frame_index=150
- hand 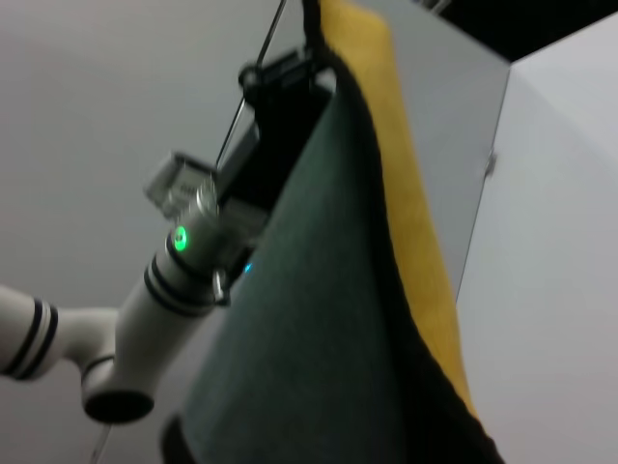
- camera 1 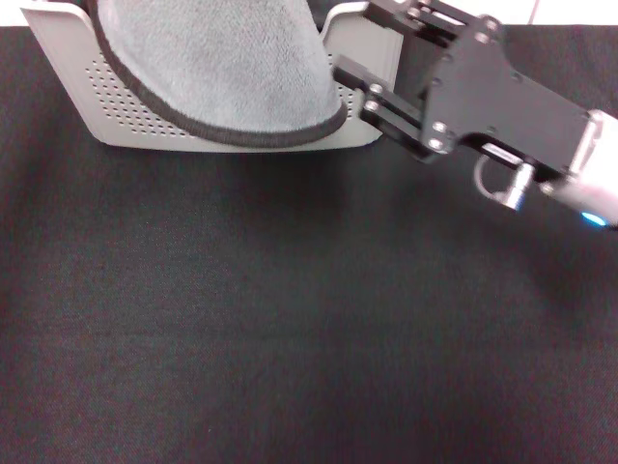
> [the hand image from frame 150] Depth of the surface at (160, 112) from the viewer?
719 mm or so.
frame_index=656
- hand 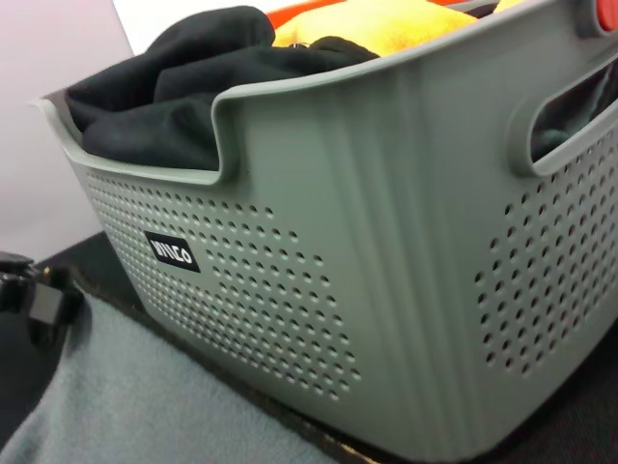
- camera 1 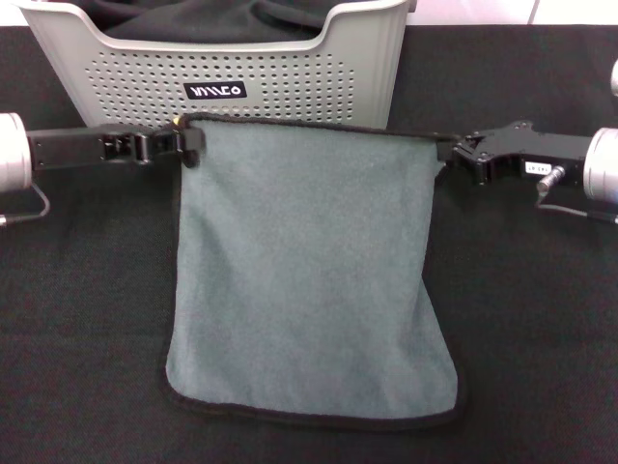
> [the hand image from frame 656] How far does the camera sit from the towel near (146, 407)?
Looks like 356 mm.
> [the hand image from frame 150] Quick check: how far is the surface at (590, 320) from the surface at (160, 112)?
approx 579 mm
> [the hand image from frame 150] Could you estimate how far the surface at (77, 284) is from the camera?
Estimated at 634 mm.
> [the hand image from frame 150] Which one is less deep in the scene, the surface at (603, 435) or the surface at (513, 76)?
The surface at (603, 435), I think.
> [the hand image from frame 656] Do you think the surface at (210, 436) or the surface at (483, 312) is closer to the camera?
the surface at (483, 312)
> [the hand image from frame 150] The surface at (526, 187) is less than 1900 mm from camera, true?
Yes
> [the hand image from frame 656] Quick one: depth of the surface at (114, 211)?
It's roughly 389 mm from the lens.
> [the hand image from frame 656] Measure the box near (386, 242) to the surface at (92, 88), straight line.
Roughly 250 mm in a straight line.
